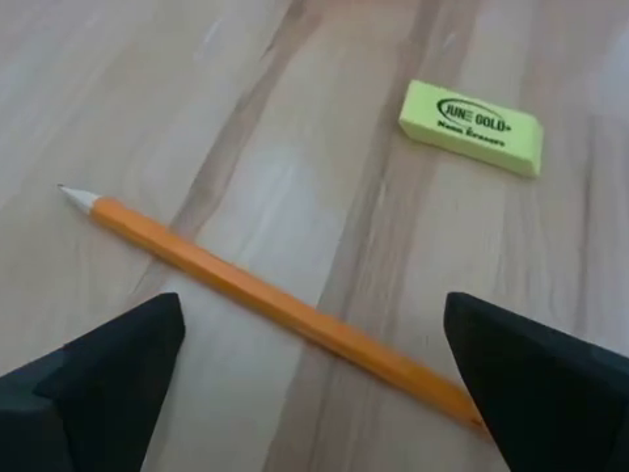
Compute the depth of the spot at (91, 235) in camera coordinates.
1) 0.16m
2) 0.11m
2
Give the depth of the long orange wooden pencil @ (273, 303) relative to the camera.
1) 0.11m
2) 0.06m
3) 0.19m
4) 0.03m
1
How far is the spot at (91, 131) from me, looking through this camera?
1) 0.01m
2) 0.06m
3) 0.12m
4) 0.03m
3
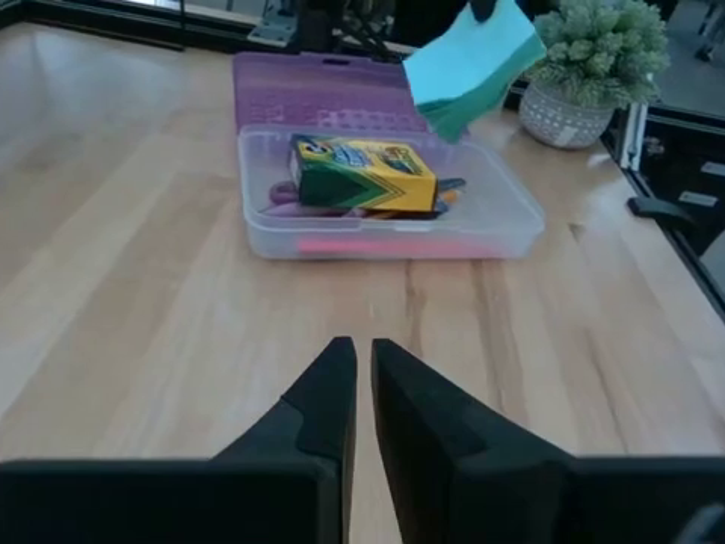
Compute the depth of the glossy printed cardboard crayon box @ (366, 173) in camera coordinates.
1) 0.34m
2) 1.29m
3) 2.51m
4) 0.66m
1
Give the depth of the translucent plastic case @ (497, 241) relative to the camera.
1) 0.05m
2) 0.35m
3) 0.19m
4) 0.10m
2
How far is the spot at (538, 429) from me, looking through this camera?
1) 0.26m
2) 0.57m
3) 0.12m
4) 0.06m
1
